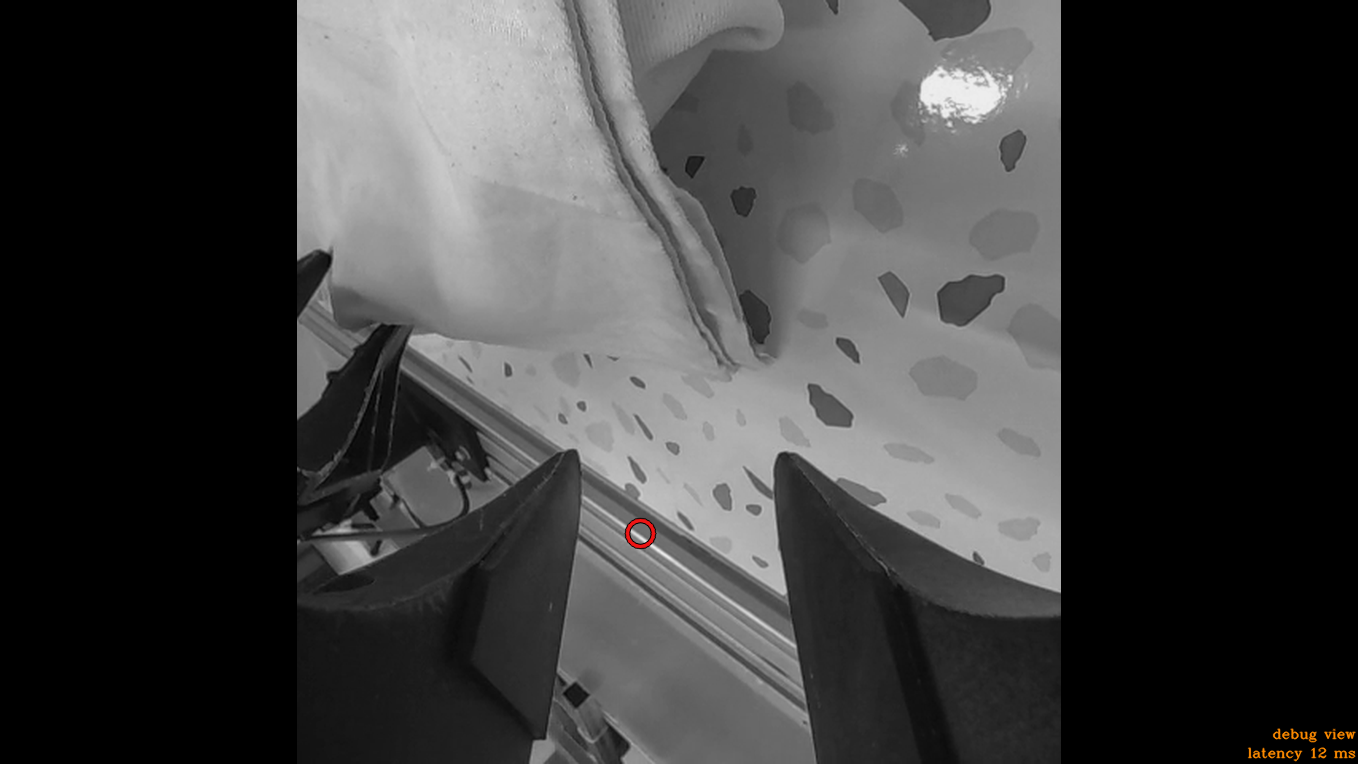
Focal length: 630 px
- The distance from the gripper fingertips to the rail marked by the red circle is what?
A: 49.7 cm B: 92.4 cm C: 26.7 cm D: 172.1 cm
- C
